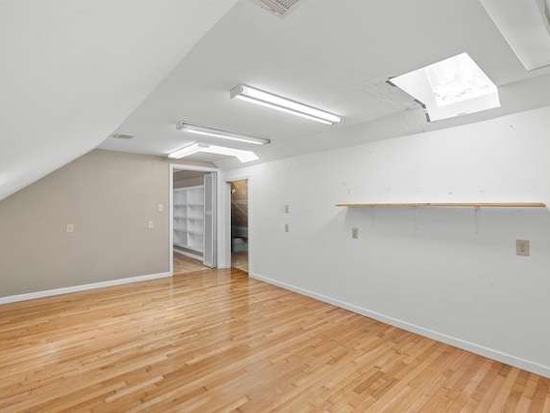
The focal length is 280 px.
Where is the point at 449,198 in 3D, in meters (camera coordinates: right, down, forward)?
(1.75, -0.08, 2.71)

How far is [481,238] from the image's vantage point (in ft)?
8.18

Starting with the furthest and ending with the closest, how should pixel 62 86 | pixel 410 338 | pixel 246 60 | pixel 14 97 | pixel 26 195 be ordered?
pixel 26 195 > pixel 410 338 > pixel 246 60 > pixel 62 86 > pixel 14 97

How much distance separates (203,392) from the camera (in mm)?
2051

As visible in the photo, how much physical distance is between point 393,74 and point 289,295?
10.9 feet

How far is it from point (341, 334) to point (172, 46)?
2927mm

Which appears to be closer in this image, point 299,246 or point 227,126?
point 227,126

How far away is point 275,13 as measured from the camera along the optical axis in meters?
1.34

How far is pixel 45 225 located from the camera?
14.2 feet

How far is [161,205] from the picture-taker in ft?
17.7

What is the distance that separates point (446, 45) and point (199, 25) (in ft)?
4.71

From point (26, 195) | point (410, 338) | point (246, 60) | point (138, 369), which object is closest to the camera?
point (246, 60)

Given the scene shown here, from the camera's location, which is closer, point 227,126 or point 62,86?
point 62,86

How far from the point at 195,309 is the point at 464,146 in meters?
3.62

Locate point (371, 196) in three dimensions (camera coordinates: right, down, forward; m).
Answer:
(1.20, -0.12, 3.41)

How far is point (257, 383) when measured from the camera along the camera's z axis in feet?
7.00

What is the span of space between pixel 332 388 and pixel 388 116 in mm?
2611

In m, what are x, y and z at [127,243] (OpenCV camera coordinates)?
(-2.60, 0.65, 5.01)

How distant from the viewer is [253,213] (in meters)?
5.41

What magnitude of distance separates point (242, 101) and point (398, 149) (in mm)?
1836

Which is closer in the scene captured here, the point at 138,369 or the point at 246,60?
the point at 246,60

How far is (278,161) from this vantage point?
481 cm

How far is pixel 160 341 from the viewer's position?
283 cm
